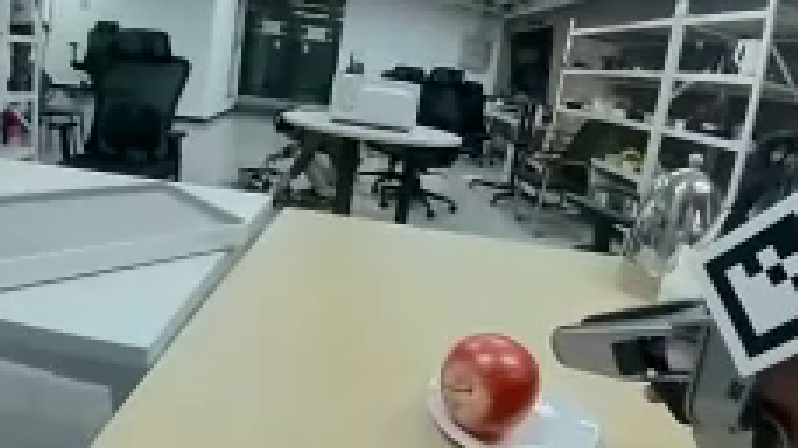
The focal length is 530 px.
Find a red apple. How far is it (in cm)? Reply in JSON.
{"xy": [488, 379], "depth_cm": 38.3}
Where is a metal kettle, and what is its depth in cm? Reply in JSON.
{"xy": [673, 215], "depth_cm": 77.5}
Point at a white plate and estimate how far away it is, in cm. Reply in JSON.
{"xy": [551, 439], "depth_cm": 40.6}
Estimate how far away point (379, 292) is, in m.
0.670
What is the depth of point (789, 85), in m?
2.863
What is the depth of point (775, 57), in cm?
293.5
